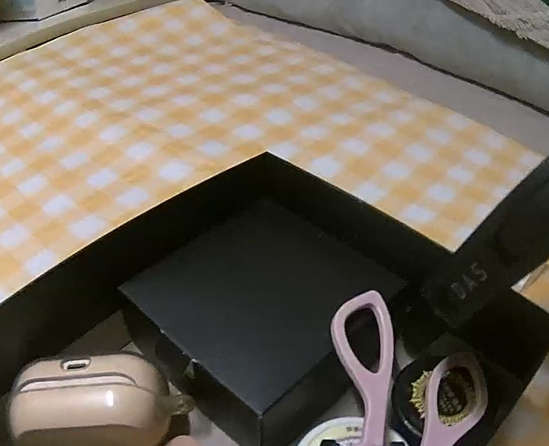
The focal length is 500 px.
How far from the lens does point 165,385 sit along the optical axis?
20.1 centimetres

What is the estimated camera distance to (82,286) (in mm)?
220

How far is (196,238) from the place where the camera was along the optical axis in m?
0.247

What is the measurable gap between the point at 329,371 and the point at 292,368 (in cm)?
2.1

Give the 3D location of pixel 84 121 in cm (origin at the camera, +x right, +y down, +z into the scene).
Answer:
(-17.0, -9.6, 42.4)

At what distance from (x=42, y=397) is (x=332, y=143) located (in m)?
0.294

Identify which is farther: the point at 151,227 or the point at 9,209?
the point at 9,209

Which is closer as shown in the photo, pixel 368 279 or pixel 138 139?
pixel 368 279

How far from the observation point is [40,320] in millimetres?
209

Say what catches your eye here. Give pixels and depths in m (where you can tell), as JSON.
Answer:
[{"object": "pink eyelash curler", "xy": [367, 377]}, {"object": "open black box", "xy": [96, 282], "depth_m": 0.224}, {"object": "beige earbud case", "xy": [89, 407], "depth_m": 0.181}, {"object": "smaller black box", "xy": [256, 310], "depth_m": 0.210}]

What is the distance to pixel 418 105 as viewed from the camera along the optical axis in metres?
0.481

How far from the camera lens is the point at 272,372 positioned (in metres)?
0.186

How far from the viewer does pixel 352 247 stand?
0.238 meters

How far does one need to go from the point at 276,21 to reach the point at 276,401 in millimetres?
623

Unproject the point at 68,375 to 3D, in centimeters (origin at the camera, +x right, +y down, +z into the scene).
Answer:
(-8.7, 5.8, 19.0)

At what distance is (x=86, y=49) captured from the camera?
0.548 meters

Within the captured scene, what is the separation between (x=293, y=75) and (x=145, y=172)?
225mm
